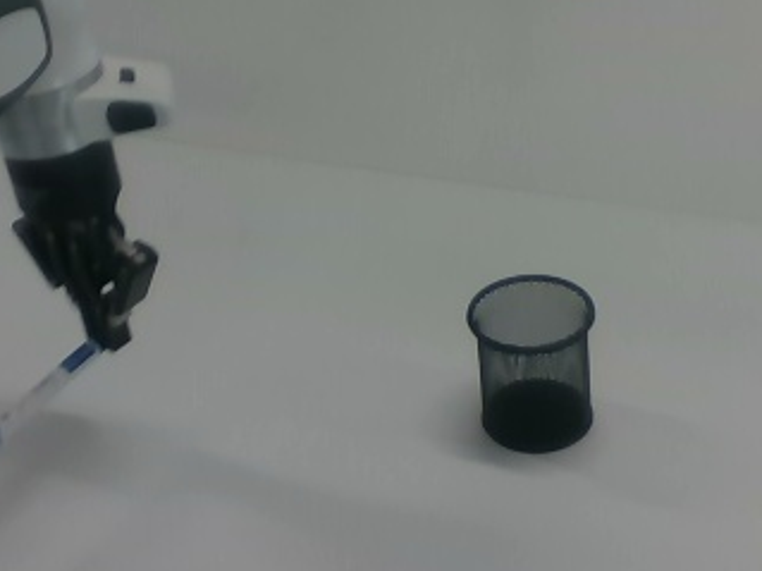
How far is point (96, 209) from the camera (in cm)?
99.5
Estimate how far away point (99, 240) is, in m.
1.006
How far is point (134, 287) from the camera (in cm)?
102.0
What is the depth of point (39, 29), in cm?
88.6
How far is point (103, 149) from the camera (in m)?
0.988
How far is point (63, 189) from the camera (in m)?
0.979
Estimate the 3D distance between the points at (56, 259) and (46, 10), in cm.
21.1
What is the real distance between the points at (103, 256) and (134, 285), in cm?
3.0
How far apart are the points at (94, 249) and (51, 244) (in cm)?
3.9
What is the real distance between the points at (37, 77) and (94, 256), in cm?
15.1
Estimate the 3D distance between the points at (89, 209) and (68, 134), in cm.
6.2
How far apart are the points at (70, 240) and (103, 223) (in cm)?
3.1
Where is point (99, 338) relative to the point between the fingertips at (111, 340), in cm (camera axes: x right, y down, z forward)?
-0.9, -0.2, 0.1
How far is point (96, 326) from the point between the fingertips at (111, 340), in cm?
1.6
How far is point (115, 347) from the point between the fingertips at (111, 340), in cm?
1.7
